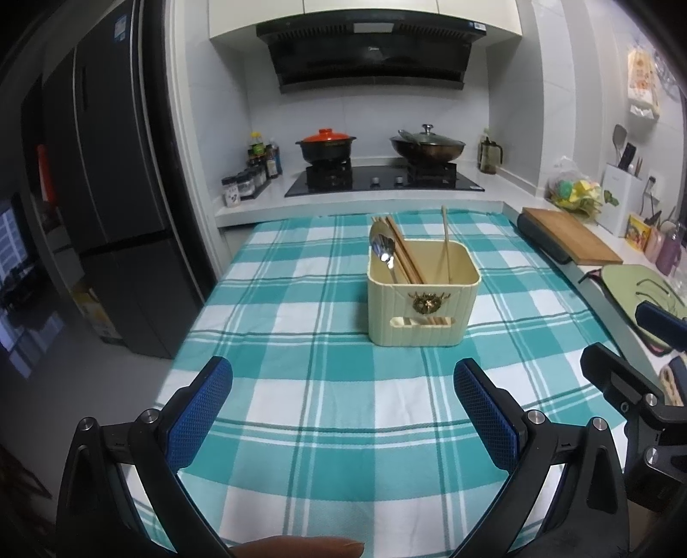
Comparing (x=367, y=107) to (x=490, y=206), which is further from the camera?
(x=367, y=107)

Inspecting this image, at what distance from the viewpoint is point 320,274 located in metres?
0.590

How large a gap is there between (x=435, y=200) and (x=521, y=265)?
1.189ft

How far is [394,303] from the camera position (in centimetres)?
35.4

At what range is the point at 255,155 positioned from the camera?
109.8 centimetres

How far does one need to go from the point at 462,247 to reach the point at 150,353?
1.744 meters

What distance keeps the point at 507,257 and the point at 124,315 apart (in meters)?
1.758

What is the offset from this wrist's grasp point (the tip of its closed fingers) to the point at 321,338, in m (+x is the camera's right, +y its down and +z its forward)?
(-0.033, 0.056, 0.307)

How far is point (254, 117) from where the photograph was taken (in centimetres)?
112.1

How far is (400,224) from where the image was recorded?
2.520ft

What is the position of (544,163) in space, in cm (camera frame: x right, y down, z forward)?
(80.7, -47.9, 73.7)

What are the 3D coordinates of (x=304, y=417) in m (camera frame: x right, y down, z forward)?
(-0.049, 0.178, 0.320)

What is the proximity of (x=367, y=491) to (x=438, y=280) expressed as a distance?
366 millimetres

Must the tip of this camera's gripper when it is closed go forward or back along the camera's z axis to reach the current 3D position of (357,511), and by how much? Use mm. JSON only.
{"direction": "forward", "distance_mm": 81}

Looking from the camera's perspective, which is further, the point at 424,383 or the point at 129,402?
the point at 129,402

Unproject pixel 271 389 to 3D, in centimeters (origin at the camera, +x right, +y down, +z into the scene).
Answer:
(-10.3, 15.6, 35.9)

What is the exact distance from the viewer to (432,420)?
0.297 metres

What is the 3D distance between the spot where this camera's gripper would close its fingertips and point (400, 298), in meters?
0.232

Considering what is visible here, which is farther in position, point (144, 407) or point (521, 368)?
point (144, 407)

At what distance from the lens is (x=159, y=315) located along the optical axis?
1.079 meters

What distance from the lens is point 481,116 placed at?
105.2 cm

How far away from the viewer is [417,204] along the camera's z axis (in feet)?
2.664

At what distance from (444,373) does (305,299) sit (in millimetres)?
297

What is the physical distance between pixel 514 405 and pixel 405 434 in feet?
0.861

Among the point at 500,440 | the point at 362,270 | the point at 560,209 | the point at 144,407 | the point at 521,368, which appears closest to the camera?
the point at 500,440

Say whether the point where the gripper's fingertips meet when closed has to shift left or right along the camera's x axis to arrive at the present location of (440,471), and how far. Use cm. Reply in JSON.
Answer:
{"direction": "right", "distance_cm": 11.8}

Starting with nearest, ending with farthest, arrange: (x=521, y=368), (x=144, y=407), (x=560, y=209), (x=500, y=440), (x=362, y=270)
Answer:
1. (x=500, y=440)
2. (x=521, y=368)
3. (x=362, y=270)
4. (x=560, y=209)
5. (x=144, y=407)
